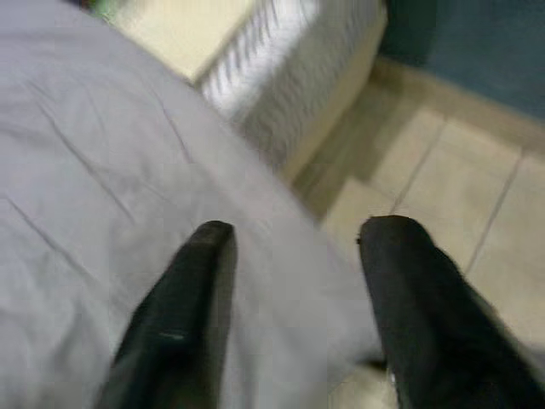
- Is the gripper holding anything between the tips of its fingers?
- No, there is nothing held between the fingertips, which are apart above the grey fabric.
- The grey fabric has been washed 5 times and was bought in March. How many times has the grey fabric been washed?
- The grey fabric has been washed 5 times.
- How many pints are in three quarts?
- Six pints
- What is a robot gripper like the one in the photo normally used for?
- It is normally used for grasping and moving objects.
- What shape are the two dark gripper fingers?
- They are long and narrow with blunt, rounded tips.
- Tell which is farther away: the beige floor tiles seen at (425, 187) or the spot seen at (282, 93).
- The beige floor tiles
